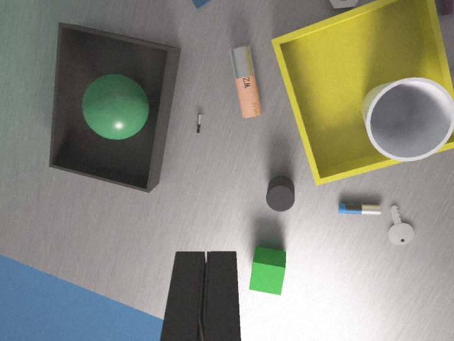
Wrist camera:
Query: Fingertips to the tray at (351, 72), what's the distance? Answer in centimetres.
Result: approx. 32.5 centimetres
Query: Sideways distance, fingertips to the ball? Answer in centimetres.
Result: left by 10.4 centimetres
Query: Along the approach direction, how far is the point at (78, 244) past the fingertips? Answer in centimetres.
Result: approx. 24.1 centimetres
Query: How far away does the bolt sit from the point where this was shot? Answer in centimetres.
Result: approx. 42.8 centimetres
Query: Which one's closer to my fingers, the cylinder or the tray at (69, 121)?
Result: the cylinder
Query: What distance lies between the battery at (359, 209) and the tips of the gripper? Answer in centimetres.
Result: approx. 33.5 centimetres
